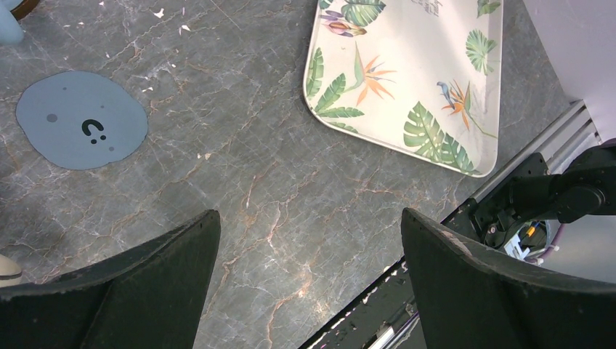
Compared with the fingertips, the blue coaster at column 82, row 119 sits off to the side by 0.189 m left.
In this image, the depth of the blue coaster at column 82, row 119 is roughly 0.258 m.
